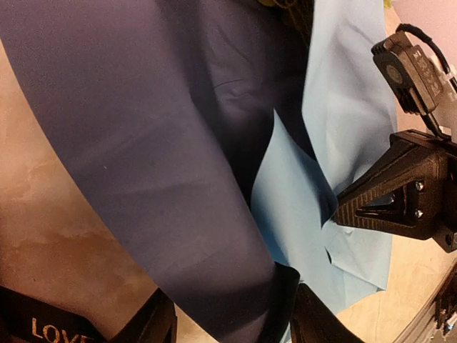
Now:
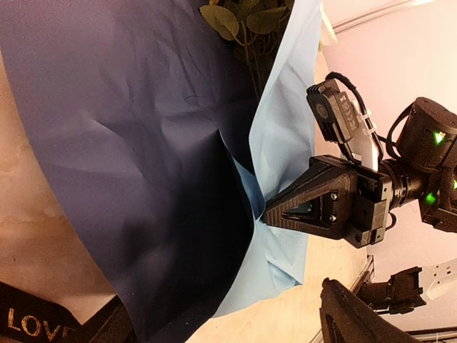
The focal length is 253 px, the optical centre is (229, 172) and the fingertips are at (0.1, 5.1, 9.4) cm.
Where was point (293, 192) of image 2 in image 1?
[368, 183]
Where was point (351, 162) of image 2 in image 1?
[439, 138]
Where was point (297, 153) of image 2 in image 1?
[374, 131]
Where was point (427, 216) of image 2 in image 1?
out of view
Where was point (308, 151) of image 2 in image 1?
[388, 127]
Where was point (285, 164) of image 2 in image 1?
[359, 146]
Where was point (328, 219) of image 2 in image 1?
[413, 214]
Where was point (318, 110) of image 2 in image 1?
[390, 73]
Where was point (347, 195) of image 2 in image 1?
[435, 183]
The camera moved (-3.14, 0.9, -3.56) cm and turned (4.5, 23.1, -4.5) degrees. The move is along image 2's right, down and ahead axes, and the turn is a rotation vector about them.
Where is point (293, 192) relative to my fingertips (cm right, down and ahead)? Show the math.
In image 1: (368, 183)
Lens distortion: too large to triangulate
Depth by eye ≈ 21.4 cm
Right of the camera = (x - centre x) · depth / focal length = (293 - 229) · 21.4 / 253 = 5.4 cm
Down from the camera = (y - centre y) · depth / focal length = (192 - 172) · 21.4 / 253 = 1.7 cm
From the fingertips = (right, down, depth) - fingertips = (5.4, 1.7, 21.4) - (0.1, 5.1, 9.4) = (5.3, -3.4, 12.0) cm
Between the fingers? no
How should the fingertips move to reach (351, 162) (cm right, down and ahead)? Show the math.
In image 1: (439, 138)
Lens distortion: too large to triangulate
Depth by eye ≈ 22.3 cm
Right of the camera ≈ 11.8 cm
Down from the camera ≈ -0.9 cm
From the fingertips = (right, down, depth) - fingertips = (11.8, -0.9, 22.3) - (0.1, 5.1, 9.4) = (11.7, -6.0, 12.9) cm
Between the fingers? no
